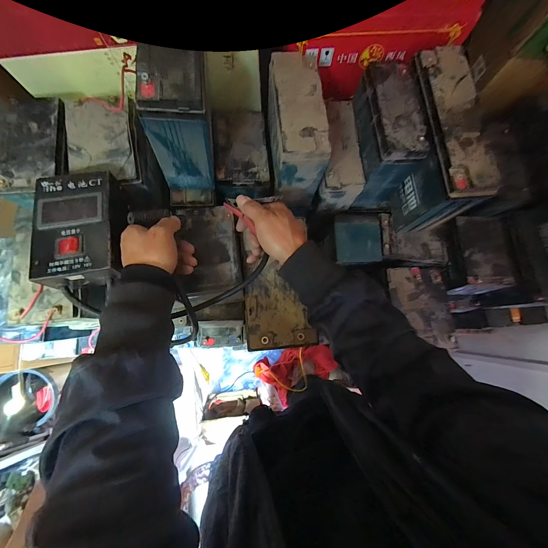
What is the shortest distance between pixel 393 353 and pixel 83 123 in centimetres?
53.9

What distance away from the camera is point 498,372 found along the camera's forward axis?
705 mm

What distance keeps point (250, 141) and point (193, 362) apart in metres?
1.225

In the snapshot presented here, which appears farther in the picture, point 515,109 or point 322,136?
point 515,109

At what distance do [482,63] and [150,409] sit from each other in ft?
2.505

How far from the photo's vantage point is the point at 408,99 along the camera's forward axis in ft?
1.308

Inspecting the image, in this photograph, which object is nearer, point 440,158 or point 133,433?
point 133,433

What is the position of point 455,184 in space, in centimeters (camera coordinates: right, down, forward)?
(25.9, -12.7, 35.7)

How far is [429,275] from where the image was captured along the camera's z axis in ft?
1.773

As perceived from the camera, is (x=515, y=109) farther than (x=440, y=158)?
Yes

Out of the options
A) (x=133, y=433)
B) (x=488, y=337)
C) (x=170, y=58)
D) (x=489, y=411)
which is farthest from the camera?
(x=488, y=337)

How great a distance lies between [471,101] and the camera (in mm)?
373

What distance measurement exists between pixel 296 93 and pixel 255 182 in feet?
0.475

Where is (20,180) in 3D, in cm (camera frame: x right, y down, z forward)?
(-36.6, -13.5, 36.2)

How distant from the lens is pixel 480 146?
36.6cm

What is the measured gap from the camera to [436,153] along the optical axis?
0.383 meters

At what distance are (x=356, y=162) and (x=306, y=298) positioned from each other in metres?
0.261

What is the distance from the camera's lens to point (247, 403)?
1.218 m

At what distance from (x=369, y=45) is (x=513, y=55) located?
232mm

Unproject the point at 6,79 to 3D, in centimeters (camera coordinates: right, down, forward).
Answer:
(-42.1, -30.6, 39.5)

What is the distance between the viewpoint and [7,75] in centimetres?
39.1

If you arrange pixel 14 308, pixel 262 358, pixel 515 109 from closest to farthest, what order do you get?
pixel 14 308 < pixel 515 109 < pixel 262 358

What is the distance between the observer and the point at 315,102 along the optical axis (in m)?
0.368
